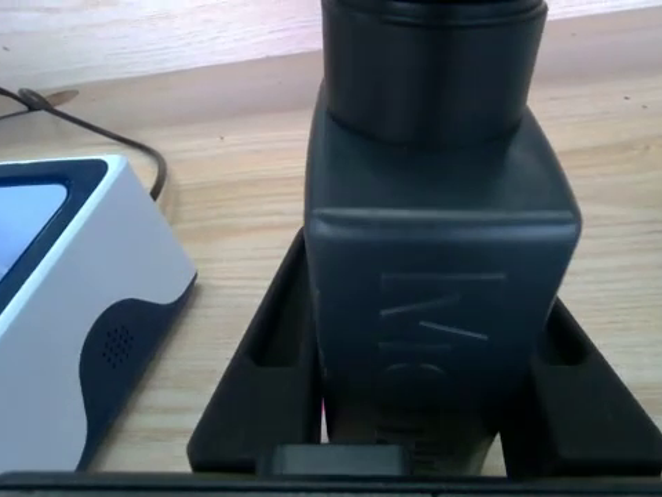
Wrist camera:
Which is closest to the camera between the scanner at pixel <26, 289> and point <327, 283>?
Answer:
point <327, 283>
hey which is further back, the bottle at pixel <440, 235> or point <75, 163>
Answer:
point <75, 163>
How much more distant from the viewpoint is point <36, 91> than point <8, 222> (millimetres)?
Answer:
336 millimetres
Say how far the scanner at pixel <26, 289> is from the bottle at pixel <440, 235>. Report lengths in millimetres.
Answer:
130 millimetres
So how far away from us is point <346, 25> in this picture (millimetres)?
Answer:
57 millimetres
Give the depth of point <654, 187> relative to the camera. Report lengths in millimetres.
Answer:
202 millimetres
